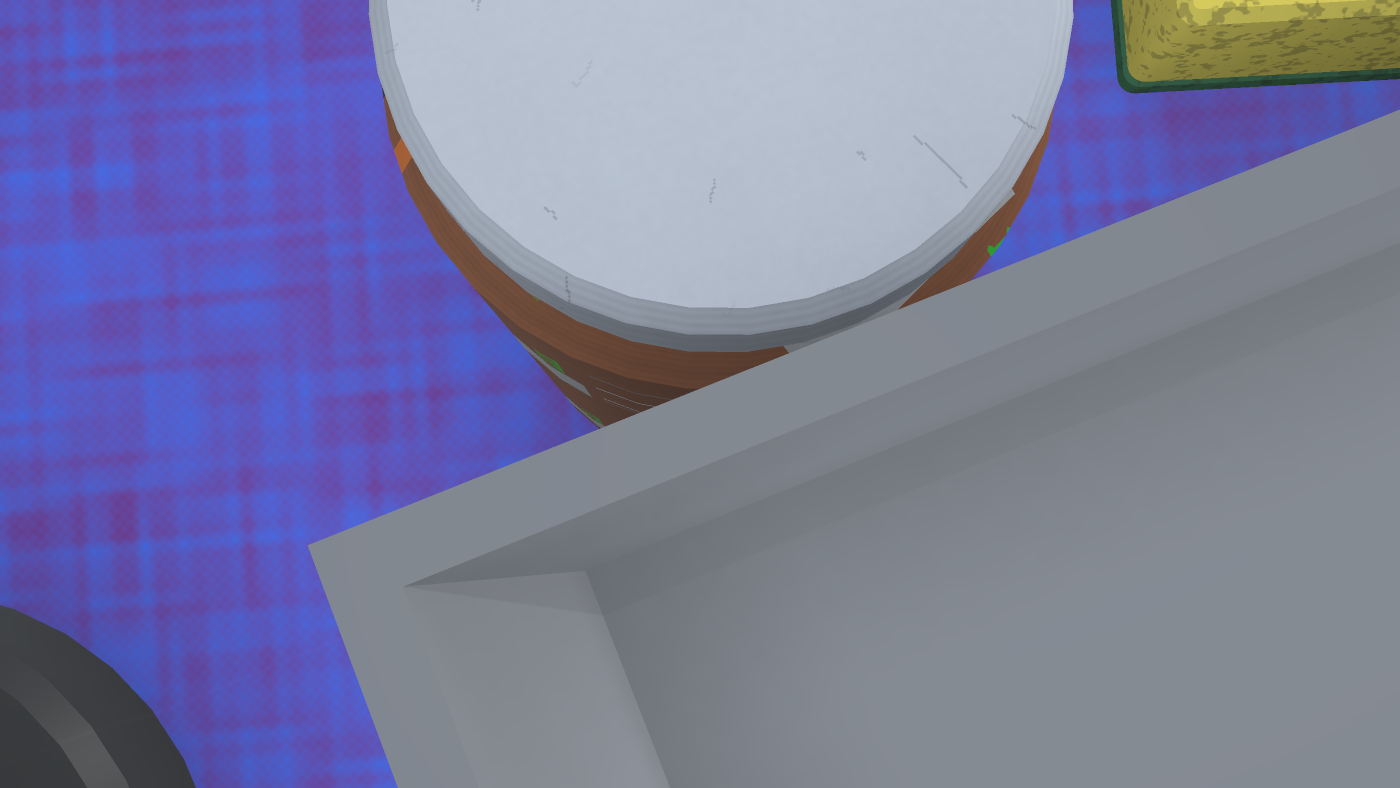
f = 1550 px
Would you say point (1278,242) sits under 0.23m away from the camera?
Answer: Yes
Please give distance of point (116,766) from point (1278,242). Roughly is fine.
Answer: 0.20m
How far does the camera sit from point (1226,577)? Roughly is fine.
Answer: 0.27m
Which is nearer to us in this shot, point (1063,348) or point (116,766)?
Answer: Point (1063,348)
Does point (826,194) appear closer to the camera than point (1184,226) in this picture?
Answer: No
